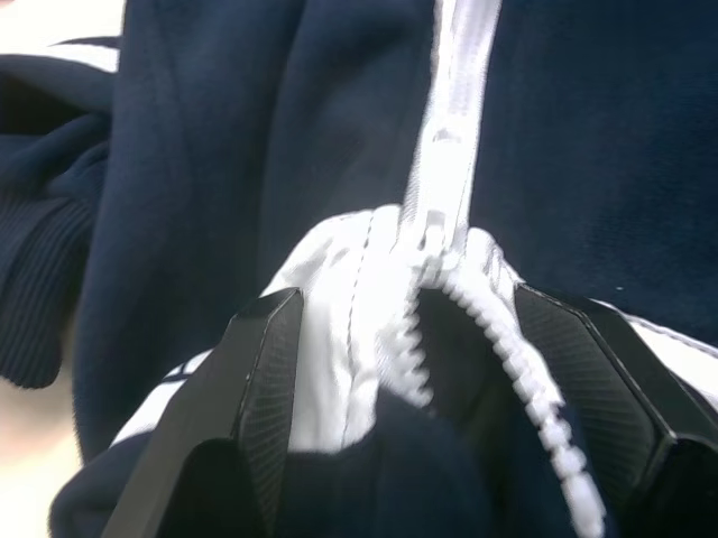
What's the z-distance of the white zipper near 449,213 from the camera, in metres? 0.103 metres
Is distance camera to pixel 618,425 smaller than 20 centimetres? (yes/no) Yes
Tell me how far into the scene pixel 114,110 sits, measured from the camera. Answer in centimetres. 11.0 centimetres
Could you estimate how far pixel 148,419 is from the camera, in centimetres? 8.6 centimetres
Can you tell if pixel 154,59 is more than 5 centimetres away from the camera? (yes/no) Yes
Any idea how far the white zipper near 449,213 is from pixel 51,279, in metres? 0.106 metres
